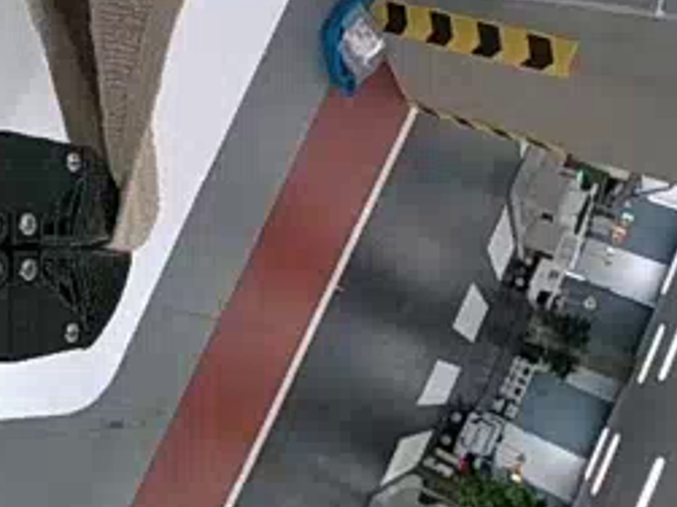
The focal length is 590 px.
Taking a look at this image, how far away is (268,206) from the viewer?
221.9 cm

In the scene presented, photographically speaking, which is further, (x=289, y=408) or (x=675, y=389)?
(x=675, y=389)

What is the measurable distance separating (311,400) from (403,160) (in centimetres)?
153.0

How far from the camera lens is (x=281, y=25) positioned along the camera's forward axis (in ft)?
6.15

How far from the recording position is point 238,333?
8.011 feet

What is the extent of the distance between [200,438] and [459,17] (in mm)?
1996

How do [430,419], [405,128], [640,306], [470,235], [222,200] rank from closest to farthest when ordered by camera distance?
1. [222,200]
2. [405,128]
3. [470,235]
4. [430,419]
5. [640,306]

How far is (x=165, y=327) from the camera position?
1.93 meters

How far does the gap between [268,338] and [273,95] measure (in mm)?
1178

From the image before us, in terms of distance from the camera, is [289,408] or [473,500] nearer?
[289,408]

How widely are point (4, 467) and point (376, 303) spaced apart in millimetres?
2654

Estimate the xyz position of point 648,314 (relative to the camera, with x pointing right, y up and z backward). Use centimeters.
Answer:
(670.3, -131.3, -1277.6)

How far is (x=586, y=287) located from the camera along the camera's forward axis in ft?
43.72

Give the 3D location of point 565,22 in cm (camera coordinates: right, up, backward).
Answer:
(78.3, 79.9, -201.9)

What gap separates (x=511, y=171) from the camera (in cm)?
619.5

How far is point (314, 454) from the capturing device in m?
3.96

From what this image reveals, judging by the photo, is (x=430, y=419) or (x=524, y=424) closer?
(x=430, y=419)

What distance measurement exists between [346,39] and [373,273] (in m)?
1.83

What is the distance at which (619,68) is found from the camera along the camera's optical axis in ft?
6.35

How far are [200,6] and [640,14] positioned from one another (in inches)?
70.46

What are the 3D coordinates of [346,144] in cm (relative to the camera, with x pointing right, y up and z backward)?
(3.4, 49.7, -266.0)

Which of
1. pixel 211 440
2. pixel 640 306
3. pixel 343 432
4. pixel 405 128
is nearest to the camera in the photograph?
pixel 211 440

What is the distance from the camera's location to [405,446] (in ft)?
21.91
